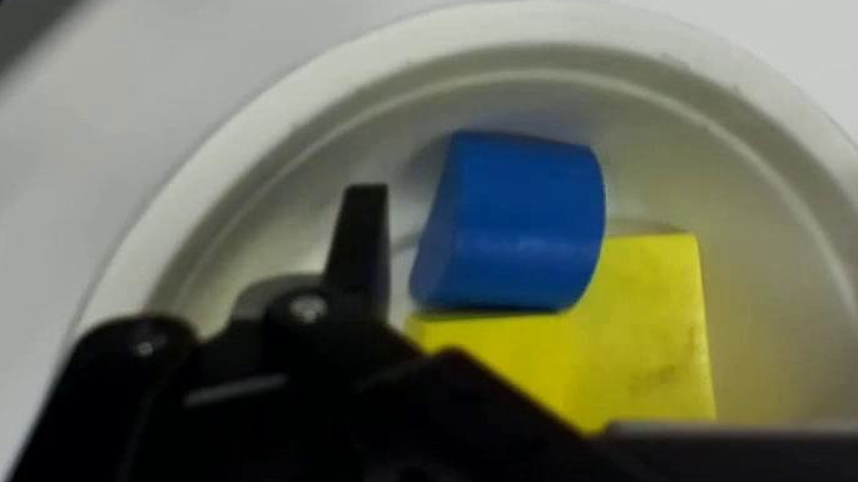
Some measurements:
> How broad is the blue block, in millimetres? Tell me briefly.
The blue block measures 34 mm across.
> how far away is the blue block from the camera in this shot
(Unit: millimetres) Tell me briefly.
From the lens, the blue block is about 172 mm away.
